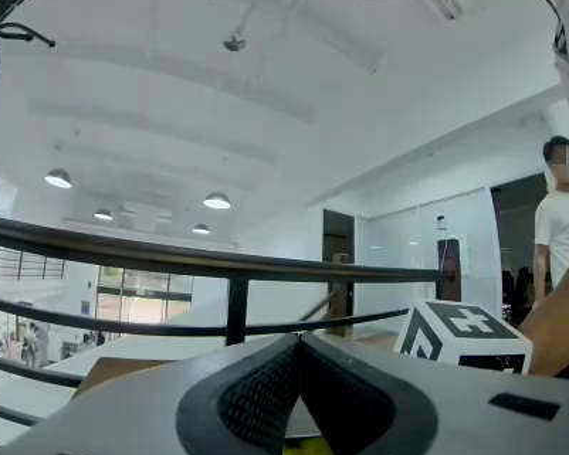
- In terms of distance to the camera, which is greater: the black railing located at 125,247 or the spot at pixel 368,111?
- the spot at pixel 368,111
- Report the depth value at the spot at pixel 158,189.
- approximately 22.8 ft
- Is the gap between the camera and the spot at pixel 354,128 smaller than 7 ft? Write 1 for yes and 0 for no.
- 0
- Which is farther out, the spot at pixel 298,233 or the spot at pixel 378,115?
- the spot at pixel 298,233
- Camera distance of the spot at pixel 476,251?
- approximately 10.4 ft
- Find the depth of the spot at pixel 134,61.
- approximately 9.2 ft
